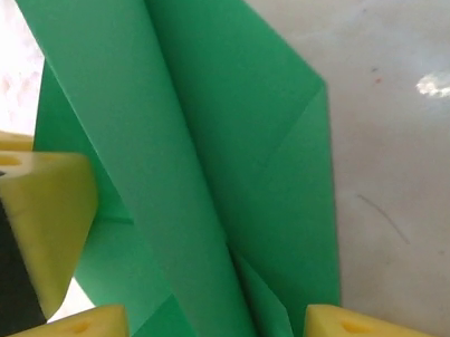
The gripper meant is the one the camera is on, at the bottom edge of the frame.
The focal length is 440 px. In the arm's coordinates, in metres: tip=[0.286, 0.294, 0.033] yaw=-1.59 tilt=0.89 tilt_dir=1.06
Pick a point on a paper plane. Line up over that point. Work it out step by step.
Paper plane: pixel (192, 144)
Where the gripper would land: (223, 323)
Offset right in the picture ~ -0.028 m
Offset up in the picture ~ 0.036 m
Picture right, in the arm's axes = (cos(yaw), sin(yaw)) = (cos(-1.59), sin(-1.59)) = (-0.019, -1.000)
Picture up, in the arm's axes = (-sin(yaw), cos(yaw)) = (1.000, -0.019)
Move = offset right * picture right + offset up * picture up = -0.028 * (-0.019, -1.000) + 0.036 * (1.000, -0.019) = (0.037, 0.027) m
Target = tip + move = (0.286, 0.294) + (0.037, 0.027) = (0.323, 0.321) m
Length of the move = sqrt(0.037**2 + 0.027**2) = 0.046 m
Already lined up (within 0.02 m)? 0.046 >= 0.02, so no
